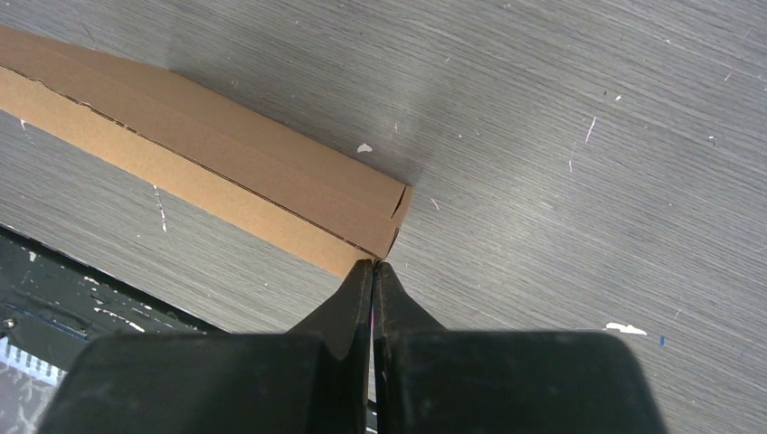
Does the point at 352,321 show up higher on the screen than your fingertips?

No.

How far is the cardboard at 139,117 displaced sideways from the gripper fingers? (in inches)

To line the gripper up with the cardboard at 139,117, it needs to move 3.8 in left.

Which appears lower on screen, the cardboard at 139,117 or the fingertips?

The fingertips are lower in the picture.

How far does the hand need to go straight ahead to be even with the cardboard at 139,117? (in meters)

Along the tool axis, the cardboard at 139,117 sits beyond the tool tip by 0.056 m.

